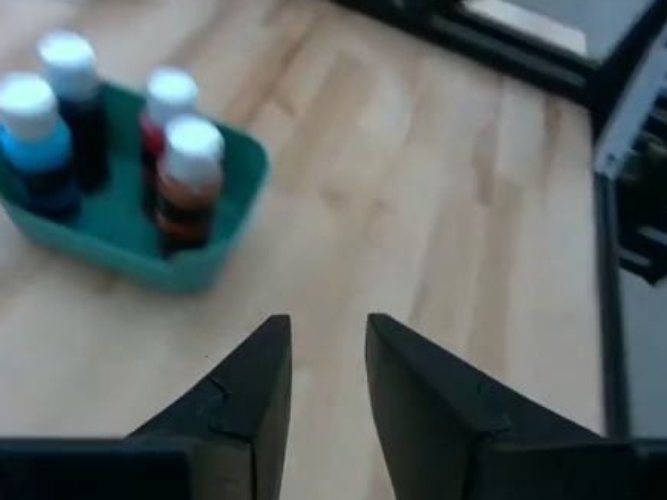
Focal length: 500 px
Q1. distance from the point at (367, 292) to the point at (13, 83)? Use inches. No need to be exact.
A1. 9 inches

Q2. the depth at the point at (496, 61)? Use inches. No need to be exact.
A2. Close to 22 inches.

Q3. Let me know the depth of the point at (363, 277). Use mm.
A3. I'd estimate 349 millimetres.

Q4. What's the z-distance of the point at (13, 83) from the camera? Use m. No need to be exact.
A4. Roughly 0.23 metres from the viewpoint.

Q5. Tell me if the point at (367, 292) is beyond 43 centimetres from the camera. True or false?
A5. False.

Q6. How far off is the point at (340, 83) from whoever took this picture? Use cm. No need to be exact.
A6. I'd estimate 47 centimetres.

